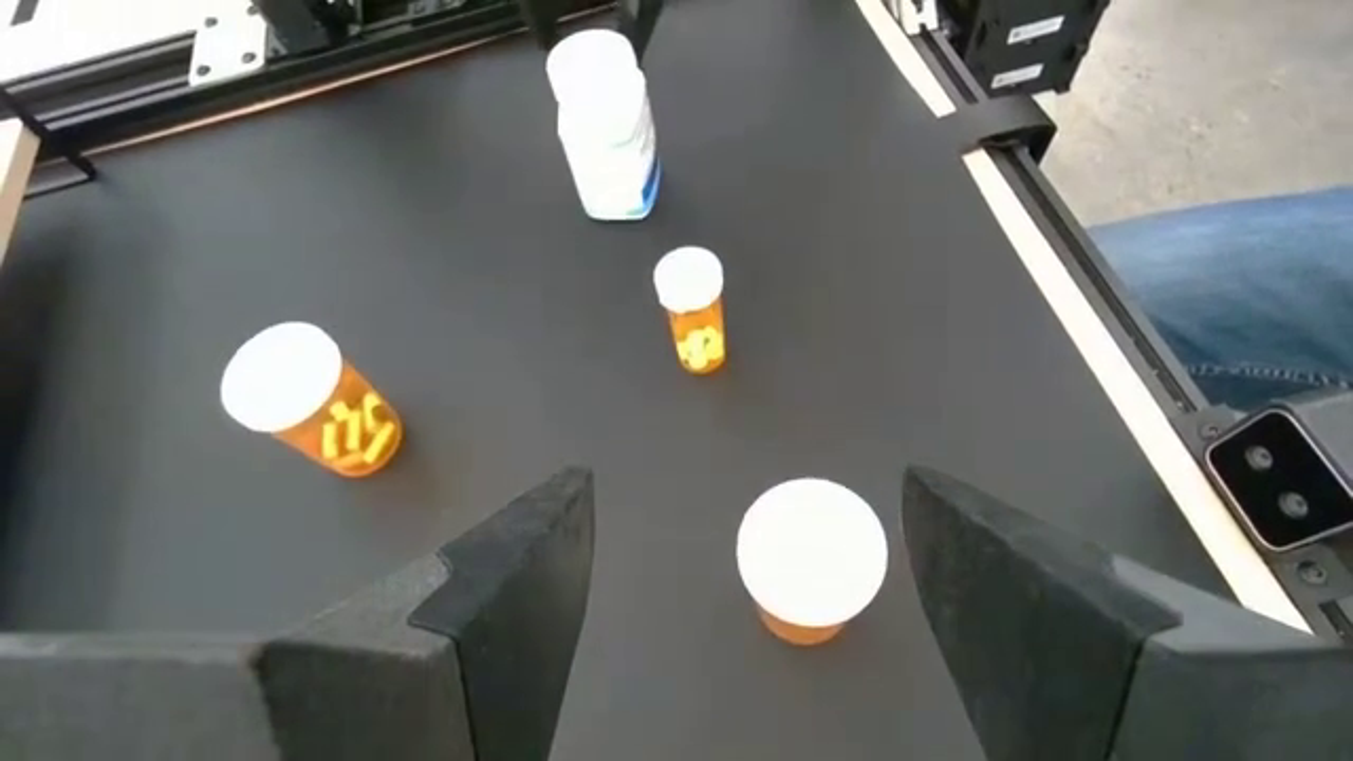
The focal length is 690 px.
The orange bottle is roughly 4 centimetres across.
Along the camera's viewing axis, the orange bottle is 21 centimetres out.
